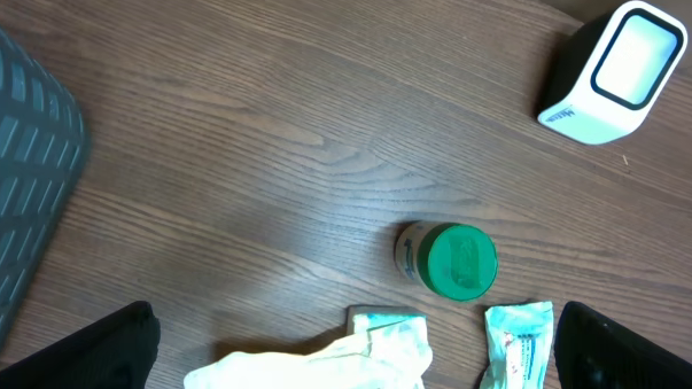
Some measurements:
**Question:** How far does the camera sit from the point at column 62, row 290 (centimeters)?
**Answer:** Depth: 32.7 cm.

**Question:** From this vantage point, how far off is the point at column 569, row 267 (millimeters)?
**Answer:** Approximately 434 mm.

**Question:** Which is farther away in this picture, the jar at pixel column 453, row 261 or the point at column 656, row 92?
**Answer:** The point at column 656, row 92 sits farther back.

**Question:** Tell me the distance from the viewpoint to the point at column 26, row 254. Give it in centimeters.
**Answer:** 27.3 cm, roughly.

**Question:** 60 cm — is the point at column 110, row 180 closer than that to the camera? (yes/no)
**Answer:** Yes

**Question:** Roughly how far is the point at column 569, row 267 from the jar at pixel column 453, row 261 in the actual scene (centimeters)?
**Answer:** roughly 21.0 cm

